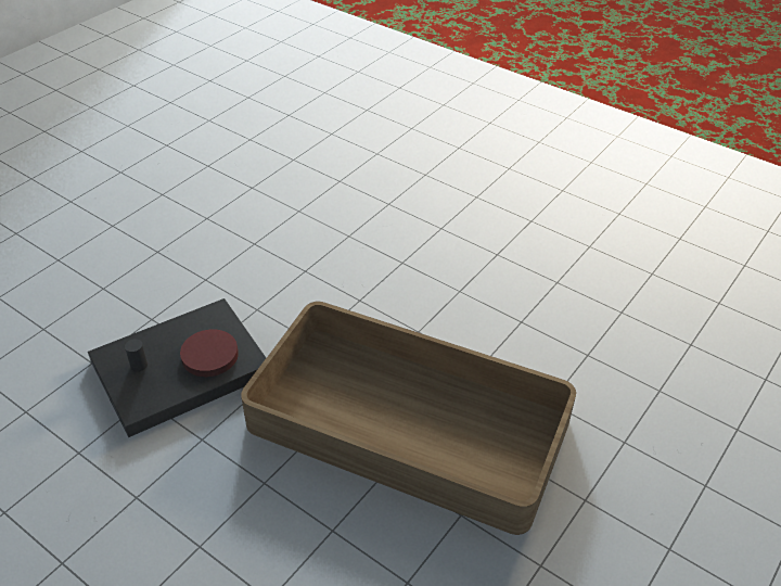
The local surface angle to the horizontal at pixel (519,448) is 0°.
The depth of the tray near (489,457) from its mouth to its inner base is 2.9cm.
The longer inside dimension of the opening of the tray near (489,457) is 20.3cm.
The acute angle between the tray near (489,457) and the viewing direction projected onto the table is 67°.
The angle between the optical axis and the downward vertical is 47°.
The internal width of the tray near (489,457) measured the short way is 10.3cm.
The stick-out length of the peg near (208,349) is 0.7cm.
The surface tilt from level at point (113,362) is 0°.
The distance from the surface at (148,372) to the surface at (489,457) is 25.5cm.
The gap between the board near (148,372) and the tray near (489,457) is 0.5cm.
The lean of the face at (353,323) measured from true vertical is 0°.
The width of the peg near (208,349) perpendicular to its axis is 4.2cm.
